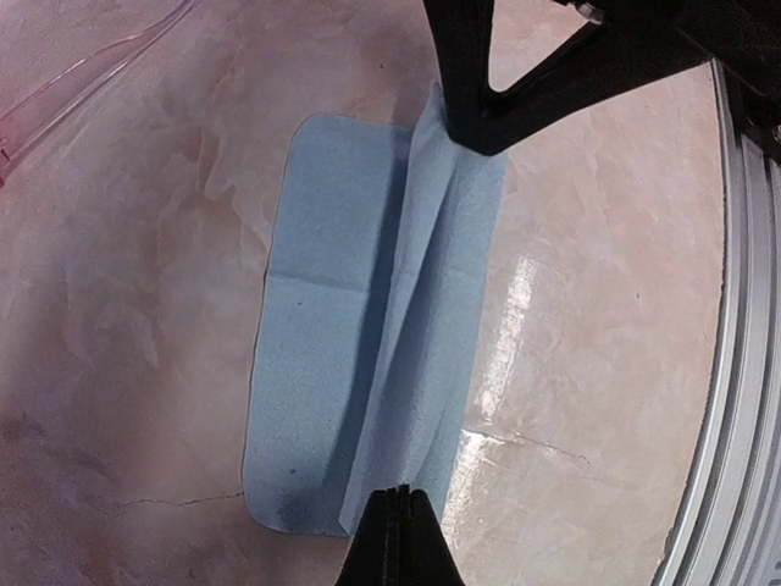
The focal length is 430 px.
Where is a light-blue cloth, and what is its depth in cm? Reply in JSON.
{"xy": [372, 304], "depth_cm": 13.1}
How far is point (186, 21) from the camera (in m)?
0.141
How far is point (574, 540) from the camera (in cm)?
12.6
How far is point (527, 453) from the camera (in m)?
0.129
